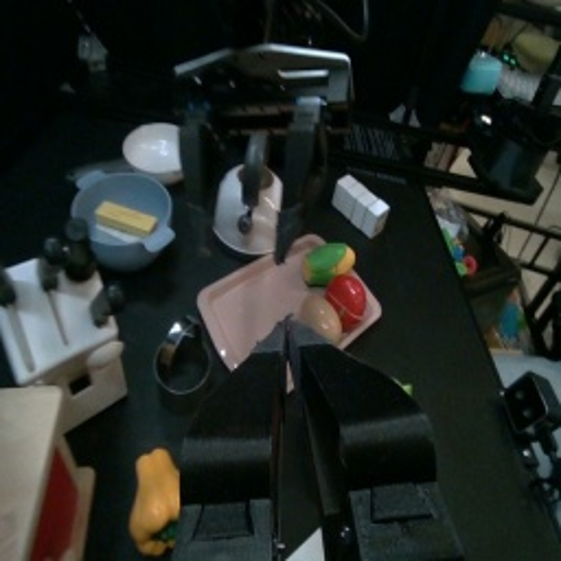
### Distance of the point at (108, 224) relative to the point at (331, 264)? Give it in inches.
12in

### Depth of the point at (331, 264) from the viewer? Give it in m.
0.47m

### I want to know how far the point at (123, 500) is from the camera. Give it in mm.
307mm

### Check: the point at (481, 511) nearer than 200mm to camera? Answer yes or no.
No

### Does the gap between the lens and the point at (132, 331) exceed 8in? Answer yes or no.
Yes

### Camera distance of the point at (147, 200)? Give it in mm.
514mm

